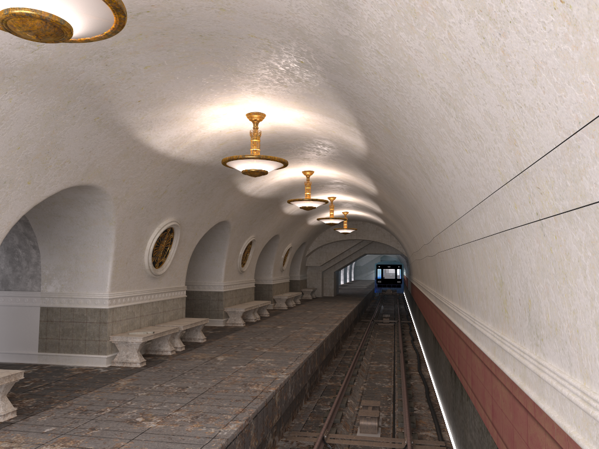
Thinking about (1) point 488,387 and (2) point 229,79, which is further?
(2) point 229,79

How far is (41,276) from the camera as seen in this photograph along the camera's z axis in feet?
29.7

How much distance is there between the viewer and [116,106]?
20.9ft

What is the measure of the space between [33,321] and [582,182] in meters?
9.30

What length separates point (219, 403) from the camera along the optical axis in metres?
6.50

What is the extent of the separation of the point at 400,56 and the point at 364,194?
11527mm

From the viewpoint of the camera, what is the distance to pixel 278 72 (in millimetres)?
5912

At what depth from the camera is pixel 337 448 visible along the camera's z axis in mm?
7973

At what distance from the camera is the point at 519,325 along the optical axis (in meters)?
3.31

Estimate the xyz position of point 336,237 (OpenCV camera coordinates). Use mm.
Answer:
(1891, 681, 26831)

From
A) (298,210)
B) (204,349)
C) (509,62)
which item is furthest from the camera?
(298,210)

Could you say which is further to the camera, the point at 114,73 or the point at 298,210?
the point at 298,210

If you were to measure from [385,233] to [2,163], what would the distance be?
2204 cm

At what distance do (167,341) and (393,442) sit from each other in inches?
180

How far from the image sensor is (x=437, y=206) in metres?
6.16

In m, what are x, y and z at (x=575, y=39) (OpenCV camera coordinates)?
(0.81, -0.54, 1.52)

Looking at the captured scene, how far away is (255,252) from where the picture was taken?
1747 centimetres

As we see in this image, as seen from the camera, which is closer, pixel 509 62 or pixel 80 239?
pixel 509 62

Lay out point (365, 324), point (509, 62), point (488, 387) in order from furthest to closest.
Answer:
point (365, 324) → point (488, 387) → point (509, 62)

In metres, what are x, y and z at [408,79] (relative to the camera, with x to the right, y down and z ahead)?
(0.77, -1.03, 3.67)

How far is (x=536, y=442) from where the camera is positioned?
3015 mm

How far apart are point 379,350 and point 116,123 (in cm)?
1333

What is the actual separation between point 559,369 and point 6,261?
9251mm
